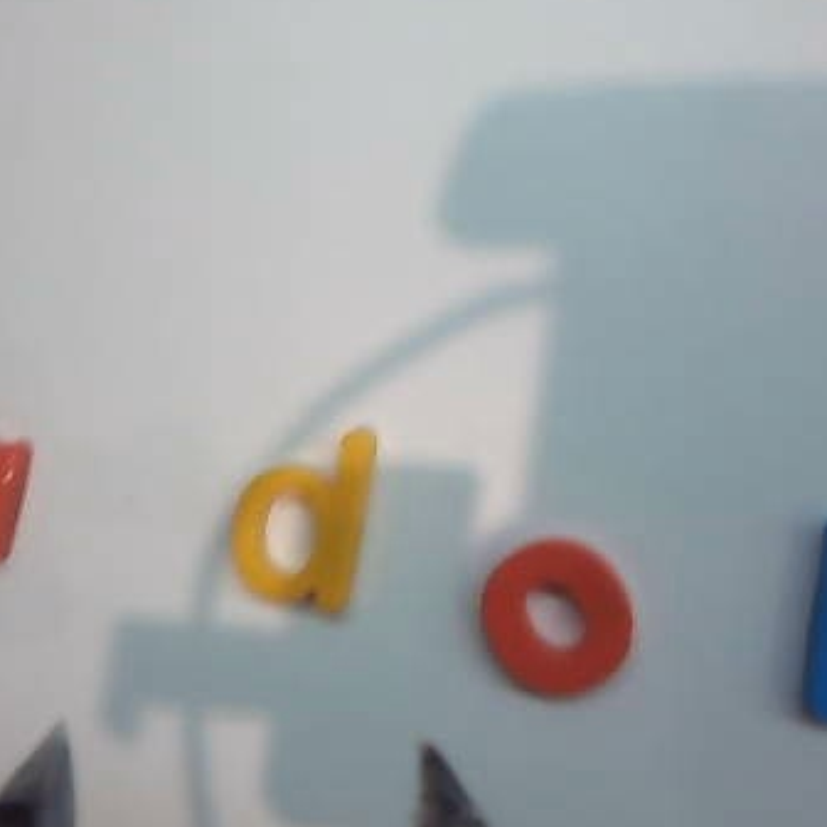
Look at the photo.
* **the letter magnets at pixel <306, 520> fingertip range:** 4in
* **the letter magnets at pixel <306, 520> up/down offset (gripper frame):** down by 2in
